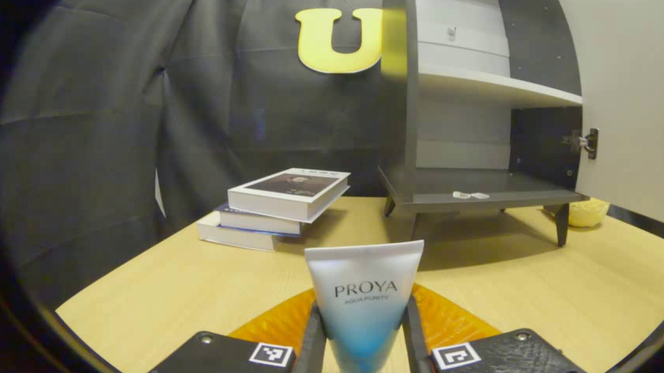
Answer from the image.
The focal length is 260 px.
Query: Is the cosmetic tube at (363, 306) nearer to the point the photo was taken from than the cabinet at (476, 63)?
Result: Yes
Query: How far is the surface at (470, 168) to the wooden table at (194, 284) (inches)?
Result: 27in
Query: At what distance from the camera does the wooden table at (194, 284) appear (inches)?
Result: 13in
